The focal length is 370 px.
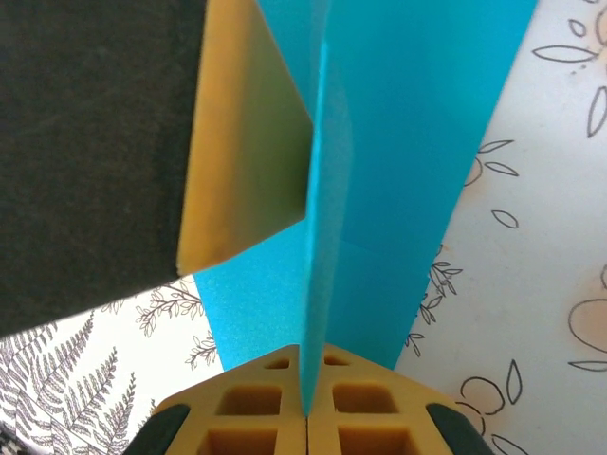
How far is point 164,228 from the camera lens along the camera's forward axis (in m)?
0.04

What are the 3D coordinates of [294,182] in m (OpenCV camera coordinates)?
(-0.002, -0.008, 0.064)

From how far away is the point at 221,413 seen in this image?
65 mm

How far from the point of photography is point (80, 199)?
0.04 m

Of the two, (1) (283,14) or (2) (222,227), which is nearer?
(2) (222,227)

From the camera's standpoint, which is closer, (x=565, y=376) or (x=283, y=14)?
(x=565, y=376)

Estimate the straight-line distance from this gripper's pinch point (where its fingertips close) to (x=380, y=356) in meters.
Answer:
0.02

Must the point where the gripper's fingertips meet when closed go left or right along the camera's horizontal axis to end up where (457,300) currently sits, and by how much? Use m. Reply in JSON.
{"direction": "right", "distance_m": 0.035}

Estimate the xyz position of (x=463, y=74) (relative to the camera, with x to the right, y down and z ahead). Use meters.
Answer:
(0.037, -0.035, 0.085)

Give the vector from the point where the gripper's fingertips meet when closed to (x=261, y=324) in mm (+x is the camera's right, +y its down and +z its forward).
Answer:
(-13, -5, 17)

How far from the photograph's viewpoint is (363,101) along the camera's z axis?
0.09m

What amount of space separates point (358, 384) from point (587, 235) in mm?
56

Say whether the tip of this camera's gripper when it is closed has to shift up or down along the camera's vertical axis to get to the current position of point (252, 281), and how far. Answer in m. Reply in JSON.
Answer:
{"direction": "up", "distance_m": 0.018}

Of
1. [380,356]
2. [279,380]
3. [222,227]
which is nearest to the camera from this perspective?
[222,227]

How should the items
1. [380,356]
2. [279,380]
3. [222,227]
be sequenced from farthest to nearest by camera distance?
[380,356], [279,380], [222,227]

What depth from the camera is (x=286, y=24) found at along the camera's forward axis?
106 millimetres

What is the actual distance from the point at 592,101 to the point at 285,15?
7.9 centimetres

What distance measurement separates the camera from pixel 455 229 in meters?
0.09

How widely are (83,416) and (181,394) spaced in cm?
11.2

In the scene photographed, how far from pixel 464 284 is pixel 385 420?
0.131 feet

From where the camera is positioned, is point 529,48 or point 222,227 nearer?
point 222,227

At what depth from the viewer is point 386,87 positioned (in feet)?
0.30

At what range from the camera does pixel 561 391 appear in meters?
0.08

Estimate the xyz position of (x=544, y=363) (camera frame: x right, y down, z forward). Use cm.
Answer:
(5.1, 2.9, 7.9)

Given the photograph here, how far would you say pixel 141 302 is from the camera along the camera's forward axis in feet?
0.44

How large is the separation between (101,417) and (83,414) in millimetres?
10

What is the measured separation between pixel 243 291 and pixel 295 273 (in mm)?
19
